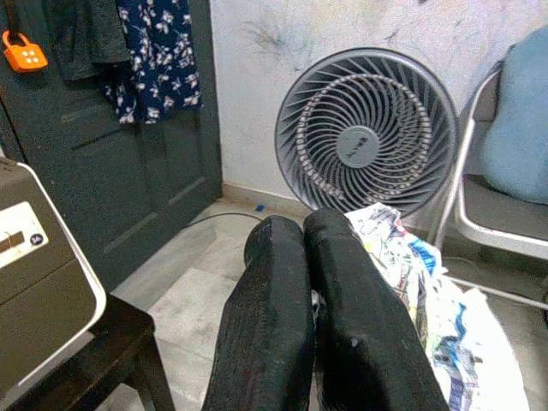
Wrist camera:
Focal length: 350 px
**Question:** Could you estimate how far the wrapper at (419, 282) is from the camera, in mm? Return JSON.
**Answer:** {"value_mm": 111}

**Question:** Which object has the greater depth, the spot at (404, 19) or the spot at (363, 156)? Return JSON.
**Answer:** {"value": "spot at (404, 19)"}

**Question:** Is the spot at (21, 255) nearer to the point the photo was taken from than the spot at (123, 141)? Return JSON.
**Answer:** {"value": true}

